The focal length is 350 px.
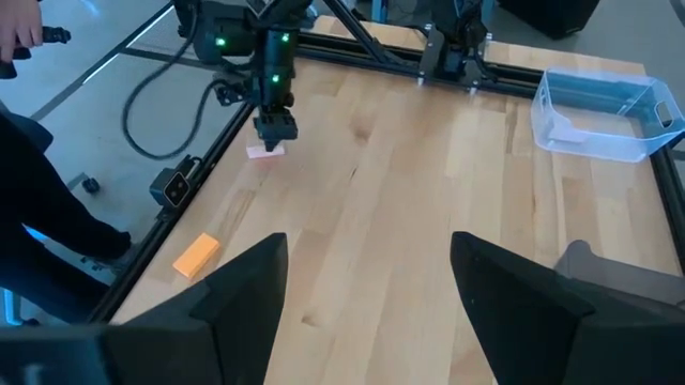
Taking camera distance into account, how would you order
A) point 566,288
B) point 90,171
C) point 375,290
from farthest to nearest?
point 90,171 > point 375,290 > point 566,288

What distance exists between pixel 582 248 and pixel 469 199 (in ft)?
0.558

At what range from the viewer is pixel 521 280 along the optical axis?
0.073 meters

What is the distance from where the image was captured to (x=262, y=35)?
0.439 metres

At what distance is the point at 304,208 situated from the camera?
55.1 cm

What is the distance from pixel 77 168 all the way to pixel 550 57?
6.846ft

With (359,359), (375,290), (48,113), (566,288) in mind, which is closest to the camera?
(566,288)

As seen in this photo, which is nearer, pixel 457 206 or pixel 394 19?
pixel 457 206

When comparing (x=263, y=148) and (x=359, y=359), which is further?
(x=263, y=148)

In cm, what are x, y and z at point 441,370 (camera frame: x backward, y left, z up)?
(-40.9, -12.1, -21.3)

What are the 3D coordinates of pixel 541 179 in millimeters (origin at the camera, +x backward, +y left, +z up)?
(-574, -336, 22)

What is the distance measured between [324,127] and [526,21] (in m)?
2.583

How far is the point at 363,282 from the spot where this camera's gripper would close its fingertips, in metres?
0.382

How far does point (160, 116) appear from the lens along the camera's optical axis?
1972 millimetres

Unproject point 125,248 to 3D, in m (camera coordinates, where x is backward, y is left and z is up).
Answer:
(-1.425, 0.894, -0.236)

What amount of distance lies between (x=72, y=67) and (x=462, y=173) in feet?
8.916

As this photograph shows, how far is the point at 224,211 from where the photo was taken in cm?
55.1

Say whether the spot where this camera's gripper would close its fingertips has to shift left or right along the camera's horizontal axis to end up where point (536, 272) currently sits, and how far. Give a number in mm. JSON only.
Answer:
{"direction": "right", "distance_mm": 33}

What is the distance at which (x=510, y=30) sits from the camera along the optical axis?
96.60 inches

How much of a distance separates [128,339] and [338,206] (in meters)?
0.513

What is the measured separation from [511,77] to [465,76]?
105mm

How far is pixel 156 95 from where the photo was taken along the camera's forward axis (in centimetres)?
207.9

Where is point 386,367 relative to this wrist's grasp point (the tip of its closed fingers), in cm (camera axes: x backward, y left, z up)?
(-30.3, -4.5, -19.2)

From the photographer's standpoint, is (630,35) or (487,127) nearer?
(487,127)

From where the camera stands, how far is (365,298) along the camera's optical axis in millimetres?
461

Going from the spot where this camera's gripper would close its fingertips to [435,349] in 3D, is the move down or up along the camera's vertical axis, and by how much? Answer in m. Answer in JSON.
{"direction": "down", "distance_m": 0.176}

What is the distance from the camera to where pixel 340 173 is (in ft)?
1.931
